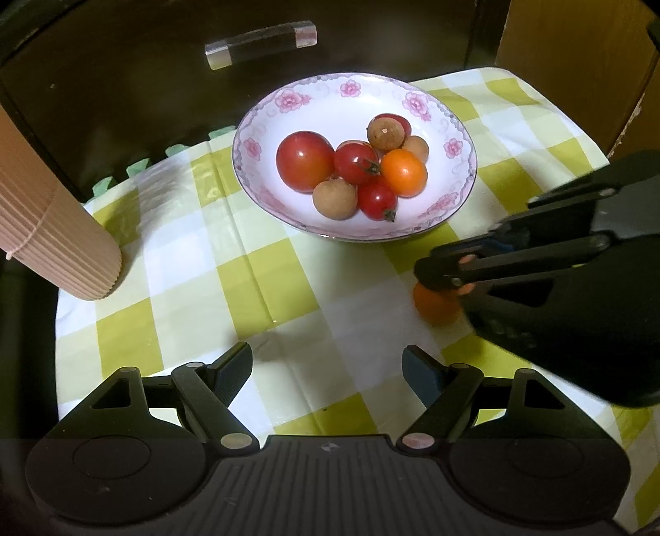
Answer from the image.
- Distance, the surface at [274, 198] to the surface at [428, 424]? Reply in plain English.
- The distance separating the surface at [274, 198] and the surface at [428, 424] is roughly 17.8 centimetres.
- How far from the camera would you say the surface at [476, 516] is? Reply in plain English.
- The picture puts the surface at [476, 516] at a depth of 3.6 centimetres.
- So how far is the surface at [408, 22] from the surface at [186, 139]? Reply in plain English.
- The distance separating the surface at [408, 22] and the surface at [186, 139] is roughly 25.1 centimetres.
- Please report the distance between the lens and the surface at [408, 22]. Reply in plain English.
- In camera coordinates, the surface at [408, 22] has a depth of 21.4 centimetres.
- Which object, the surface at [274, 198] or the surface at [428, 424], has more distance to the camera? Reply in plain English.
- Of the surface at [274, 198] and the surface at [428, 424], the more distant from the viewpoint is the surface at [274, 198].
- How much distance separates the camera from the surface at [186, 139]? Reply in plain English.
- The surface at [186, 139] lies at roughly 26.1 centimetres from the camera.
